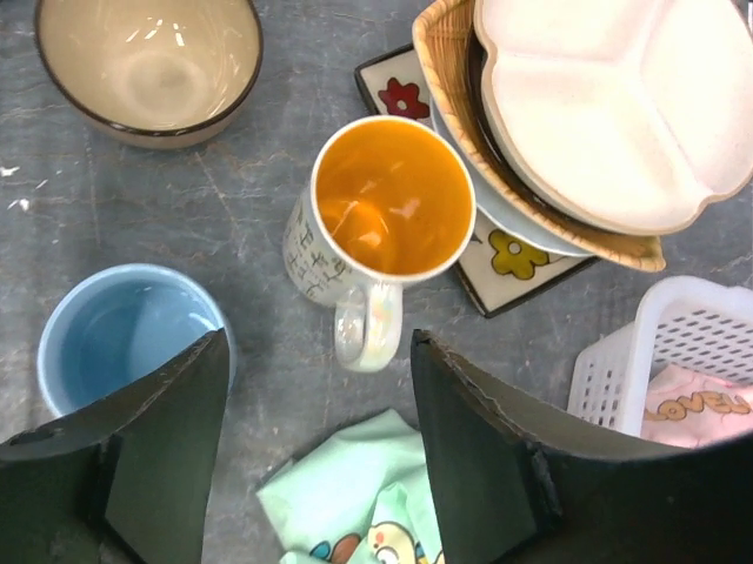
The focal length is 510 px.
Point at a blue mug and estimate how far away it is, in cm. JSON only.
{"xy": [138, 311], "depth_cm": 32.4}
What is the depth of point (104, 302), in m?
0.291
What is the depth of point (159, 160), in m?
0.353
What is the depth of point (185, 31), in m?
0.344
